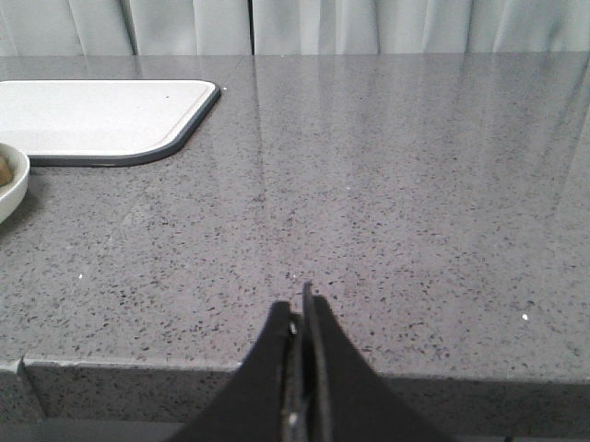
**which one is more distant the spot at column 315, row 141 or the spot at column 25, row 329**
the spot at column 315, row 141

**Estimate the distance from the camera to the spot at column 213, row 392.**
198 millimeters

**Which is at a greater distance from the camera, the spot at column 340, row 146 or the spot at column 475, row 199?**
the spot at column 340, row 146

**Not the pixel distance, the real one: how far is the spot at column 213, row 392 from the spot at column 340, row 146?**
251 millimeters

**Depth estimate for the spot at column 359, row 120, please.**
454 millimeters

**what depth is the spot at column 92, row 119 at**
450 millimeters

